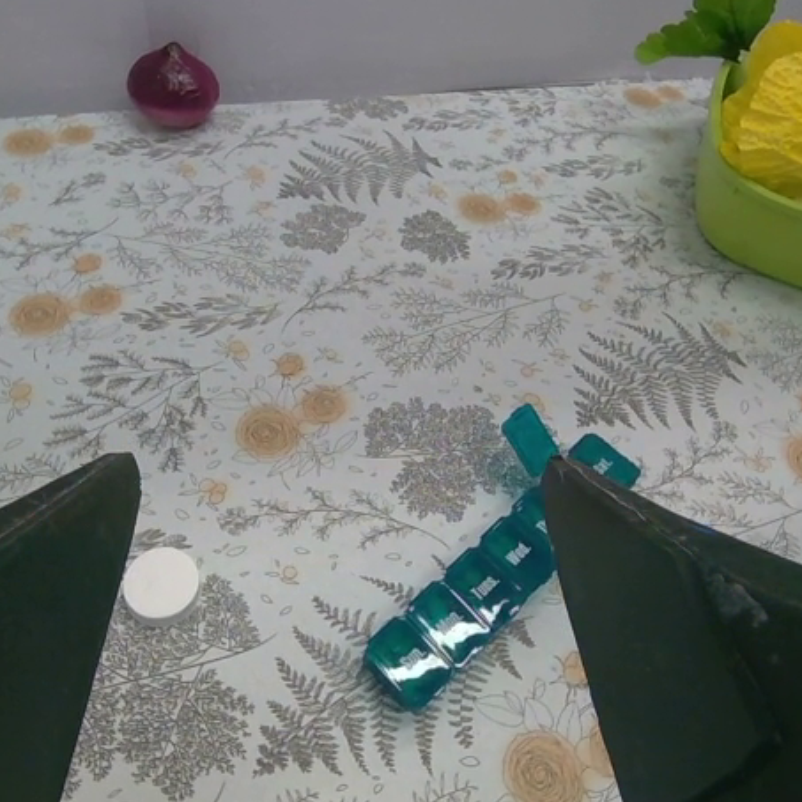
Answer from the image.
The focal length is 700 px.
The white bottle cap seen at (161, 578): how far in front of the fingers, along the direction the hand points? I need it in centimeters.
7.3 centimeters.
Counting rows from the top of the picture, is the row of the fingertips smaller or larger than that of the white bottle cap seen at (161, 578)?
Smaller.
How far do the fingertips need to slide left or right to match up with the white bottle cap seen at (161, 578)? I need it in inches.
3.8 inches to the left.
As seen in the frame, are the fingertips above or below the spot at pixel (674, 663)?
Above.
